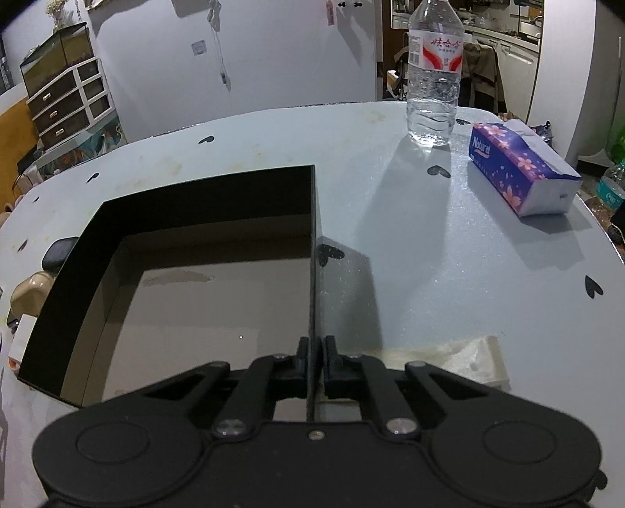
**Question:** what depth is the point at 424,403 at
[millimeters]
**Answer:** ~69 mm

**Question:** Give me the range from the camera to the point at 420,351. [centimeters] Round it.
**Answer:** ~17 cm

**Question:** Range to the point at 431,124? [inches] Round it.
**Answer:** ~12 in

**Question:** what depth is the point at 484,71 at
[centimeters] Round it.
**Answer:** ~81 cm

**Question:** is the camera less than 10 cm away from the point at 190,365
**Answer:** Nope

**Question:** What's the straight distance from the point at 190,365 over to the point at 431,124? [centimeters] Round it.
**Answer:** ~37 cm

